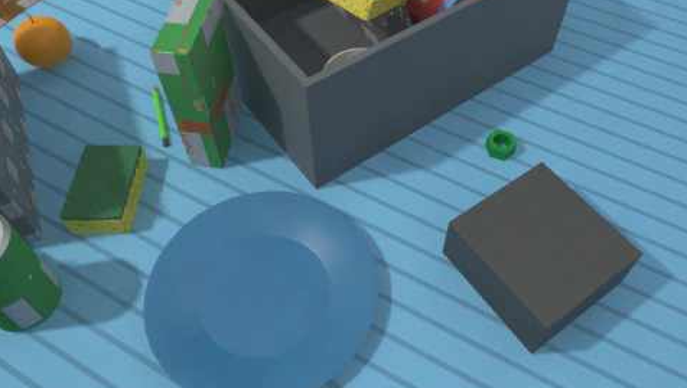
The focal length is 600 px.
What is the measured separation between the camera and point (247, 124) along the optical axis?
75.9 centimetres

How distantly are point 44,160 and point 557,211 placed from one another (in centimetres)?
58.9

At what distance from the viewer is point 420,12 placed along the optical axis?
771mm

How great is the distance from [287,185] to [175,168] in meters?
0.137

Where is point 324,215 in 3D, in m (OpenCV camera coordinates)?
(-0.021, 0.023, 0.663)

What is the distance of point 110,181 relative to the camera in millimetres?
671

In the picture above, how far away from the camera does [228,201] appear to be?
0.673m

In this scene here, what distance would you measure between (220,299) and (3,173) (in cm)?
24.7

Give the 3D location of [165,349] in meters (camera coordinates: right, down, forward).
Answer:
(-0.165, 0.144, 0.585)

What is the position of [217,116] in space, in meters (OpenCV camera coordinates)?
(-0.140, -0.087, 0.675)

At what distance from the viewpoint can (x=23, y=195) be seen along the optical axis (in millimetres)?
660

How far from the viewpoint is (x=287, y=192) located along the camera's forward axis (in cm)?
67.7

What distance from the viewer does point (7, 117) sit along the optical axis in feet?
2.292

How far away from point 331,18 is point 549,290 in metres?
0.511

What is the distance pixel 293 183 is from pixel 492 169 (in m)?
0.237

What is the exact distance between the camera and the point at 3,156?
25.03 inches

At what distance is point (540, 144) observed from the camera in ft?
2.396
